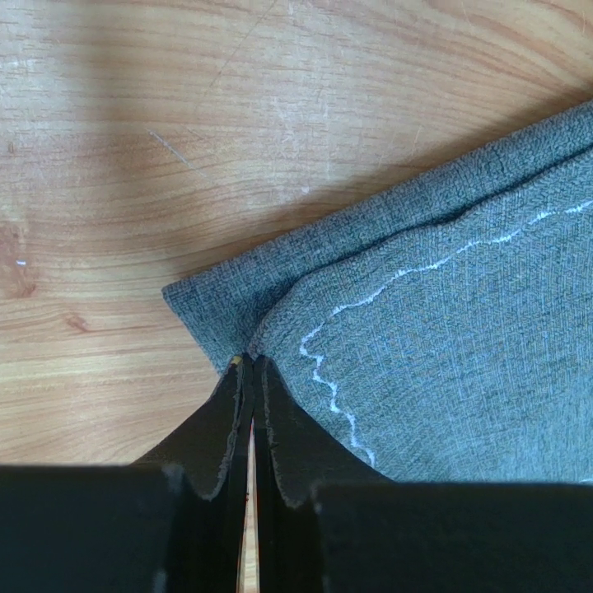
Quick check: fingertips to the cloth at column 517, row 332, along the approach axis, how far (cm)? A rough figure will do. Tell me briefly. 4 centimetres forward.
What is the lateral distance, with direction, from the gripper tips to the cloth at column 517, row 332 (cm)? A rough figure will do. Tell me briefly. Just about 10 centimetres to the right.
